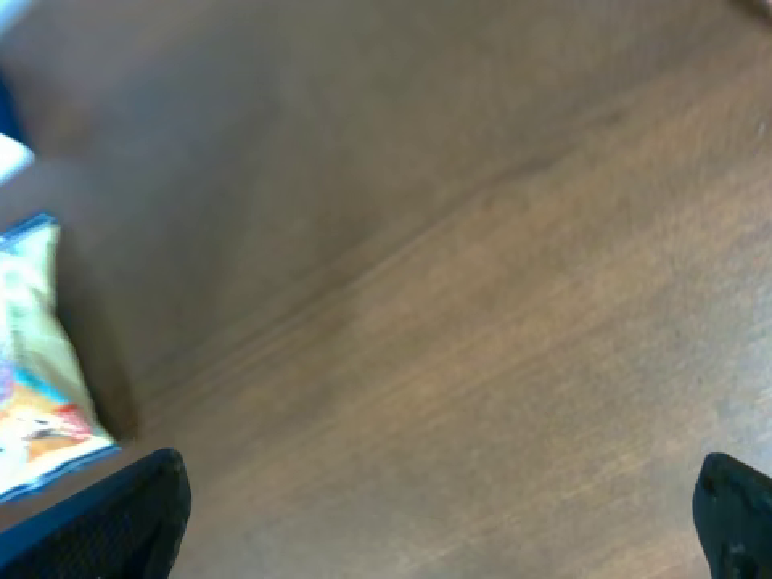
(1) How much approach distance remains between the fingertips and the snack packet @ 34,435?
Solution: ~0.237 metres.
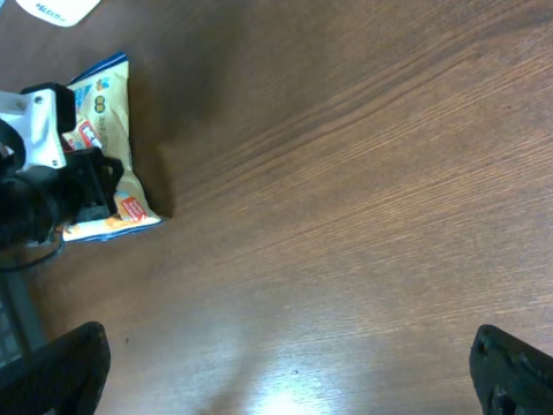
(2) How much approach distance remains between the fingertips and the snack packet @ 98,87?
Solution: ~0.377 metres.
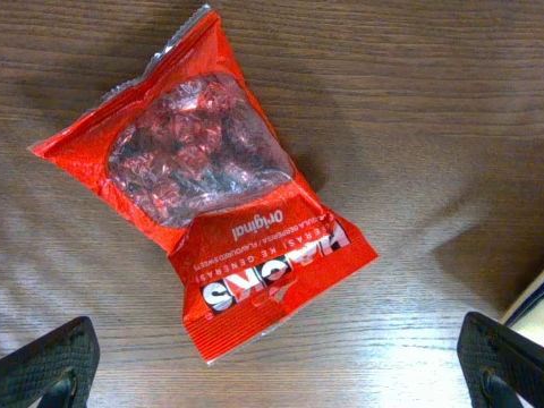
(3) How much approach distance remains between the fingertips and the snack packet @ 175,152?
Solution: ~0.104 metres.
